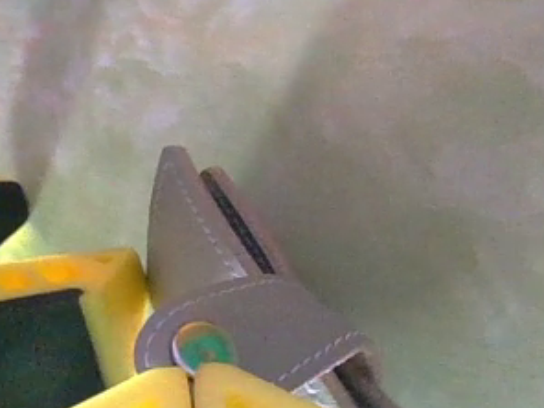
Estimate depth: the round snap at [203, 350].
Maybe 100 mm.
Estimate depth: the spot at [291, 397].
Maybe 84 mm.
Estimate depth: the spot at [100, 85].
Maybe 214 mm.
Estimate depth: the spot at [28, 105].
Maybe 234 mm.
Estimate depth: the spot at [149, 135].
Maybe 205 mm.
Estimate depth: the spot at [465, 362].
Maybe 165 mm.
